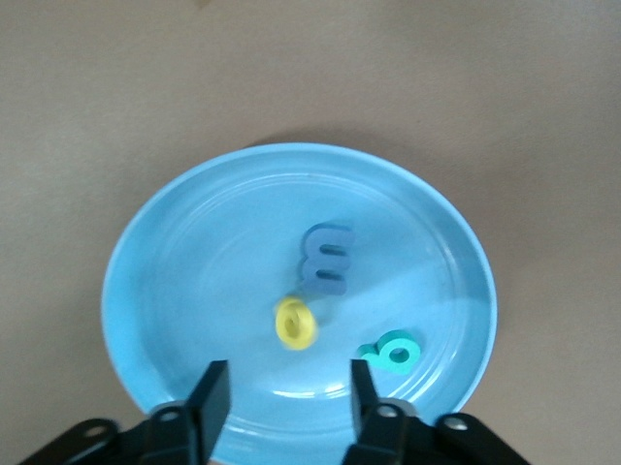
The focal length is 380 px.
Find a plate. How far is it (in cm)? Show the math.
Location: (194, 251)
Endpoints: (101, 304), (496, 304)
Apparent span = 496 - 101 = 395 px
True span: about 19.1 cm
Depth = focal length * true span / apparent span = 380 * 19.1 / 395 = 18.4 cm
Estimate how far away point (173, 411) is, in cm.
11.6
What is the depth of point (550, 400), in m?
0.236
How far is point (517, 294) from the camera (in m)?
0.209
